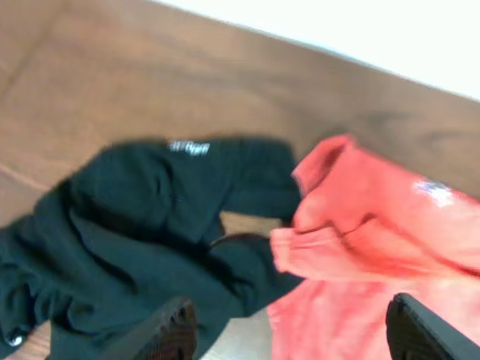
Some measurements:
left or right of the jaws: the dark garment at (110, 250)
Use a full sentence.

With the gripper as reference, the dark garment at (110, 250) sits to the left.

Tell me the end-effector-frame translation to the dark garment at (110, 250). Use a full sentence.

Measured from the fingertips in the tool frame, the dark garment at (110, 250) lies 0.203 m left, 0.170 m down and 0.256 m forward.

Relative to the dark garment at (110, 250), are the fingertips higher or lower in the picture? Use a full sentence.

The fingertips are lower in the picture.

